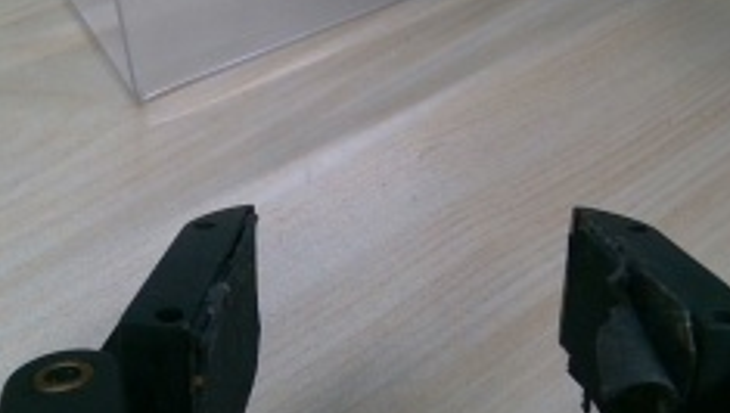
How far away from the viewer does pixel x=492, y=284 sit? A rough figure will do. Answer: Approx. 15 cm
How far away from the viewer does pixel x=287, y=91 sit? A rough figure will do. Answer: Approx. 18 cm
How far away from the viewer does pixel x=619, y=333 sit? A rough figure will do. Answer: Approx. 8 cm
